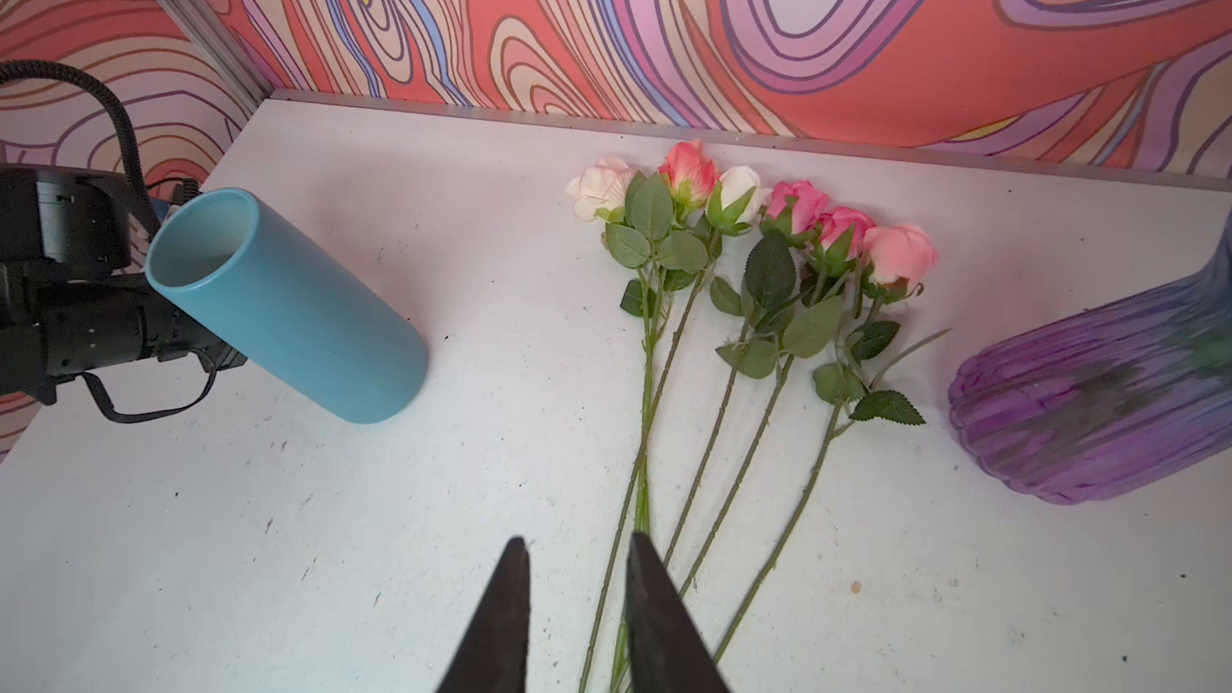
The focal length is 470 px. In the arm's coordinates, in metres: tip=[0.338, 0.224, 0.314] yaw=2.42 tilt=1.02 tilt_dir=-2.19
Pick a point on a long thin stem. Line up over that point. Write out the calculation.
Long thin stem: at (827, 440)
Spot straight below the gripper: (628, 584)
Gap right in the picture ~ 0.163 m
Gap up in the picture ~ 0.090 m
Picture right, in the arm's axes = (cos(yaw), sin(yaw)) = (cos(2.42), sin(2.42)) = (-0.751, 0.661)
Picture up, in the arm's axes = (-sin(yaw), cos(yaw)) = (-0.661, -0.751)
Move = gap right * picture right + gap up * picture up = 0.163 * (-0.751, 0.661) + 0.090 * (-0.661, -0.751) = (-0.182, 0.040) m
Target = tip + move = (0.338, 0.224) + (-0.182, 0.040) = (0.156, 0.264) m
Length of the move = sqrt((-0.182)**2 + 0.040**2) = 0.186 m
Lined up before moving (within 0.02 m)? 0.186 >= 0.02, so no
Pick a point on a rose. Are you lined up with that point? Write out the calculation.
Rose: at (598, 190)
Spot straight below the gripper: (628, 584)
Gap right in the picture ~ -0.006 m
Gap up in the picture ~ 0.317 m
Picture right, in the arm's axes = (cos(yaw), sin(yaw)) = (cos(2.42), sin(2.42)) = (-0.751, 0.661)
Picture up, in the arm's axes = (-sin(yaw), cos(yaw)) = (-0.661, -0.751)
Move = gap right * picture right + gap up * picture up = -0.006 * (-0.751, 0.661) + 0.317 * (-0.661, -0.751) = (-0.205, -0.242) m
Target = tip + move = (0.338, 0.224) + (-0.205, -0.242) = (0.133, -0.018) m
Length of the move = sqrt((-0.205)**2 + (-0.242)**2) = 0.317 m
Lined up (within 0.02 m)? 0.317 >= 0.02, so no
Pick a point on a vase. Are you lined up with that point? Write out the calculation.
Vase: at (1097, 402)
Spot straight below the gripper: (628, 584)
Gap right in the picture ~ 0.277 m
Gap up in the picture ~ 0.081 m
Picture right, in the arm's axes = (cos(yaw), sin(yaw)) = (cos(2.42), sin(2.42)) = (-0.751, 0.661)
Picture up, in the arm's axes = (-sin(yaw), cos(yaw)) = (-0.661, -0.751)
Move = gap right * picture right + gap up * picture up = 0.277 * (-0.751, 0.661) + 0.081 * (-0.661, -0.751) = (-0.262, 0.122) m
Target = tip + move = (0.338, 0.224) + (-0.262, 0.122) = (0.076, 0.346) m
Length of the move = sqrt((-0.262)**2 + 0.122**2) = 0.289 m
Lined up (within 0.02 m)? 0.289 >= 0.02, so no
